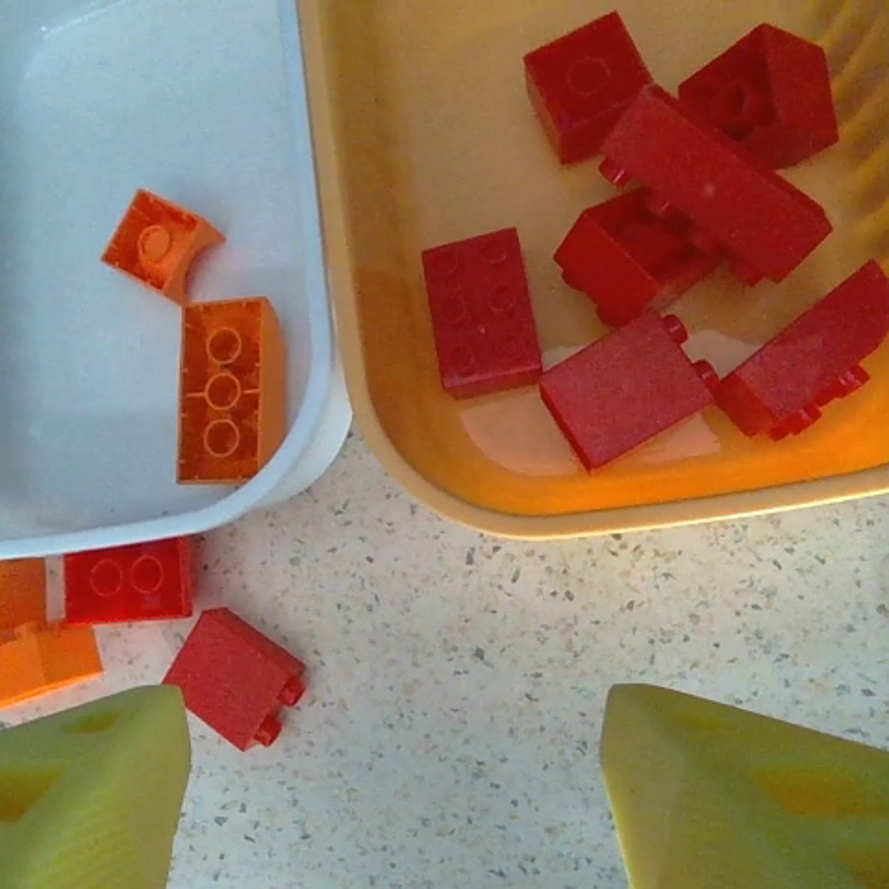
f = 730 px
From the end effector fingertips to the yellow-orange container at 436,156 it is 22 centimetres.
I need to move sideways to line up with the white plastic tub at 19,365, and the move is 15 centimetres left.
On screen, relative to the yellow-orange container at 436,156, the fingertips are lower.
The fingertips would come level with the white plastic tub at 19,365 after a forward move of 21 centimetres.
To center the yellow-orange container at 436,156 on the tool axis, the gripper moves 2 centimetres right and 5 centimetres up.
